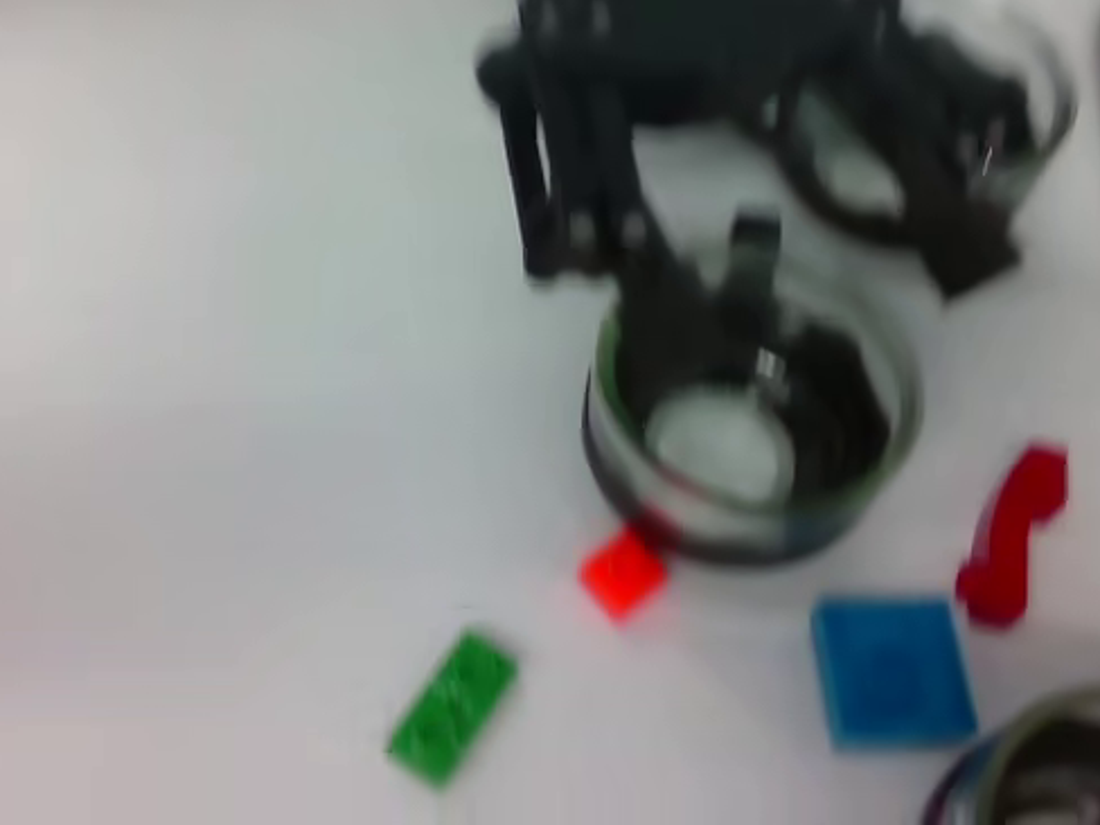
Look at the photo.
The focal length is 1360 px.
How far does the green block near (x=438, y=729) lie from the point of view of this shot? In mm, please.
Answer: 305 mm
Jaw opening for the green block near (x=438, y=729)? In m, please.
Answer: 0.015 m
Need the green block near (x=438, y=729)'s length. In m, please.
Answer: 0.032 m
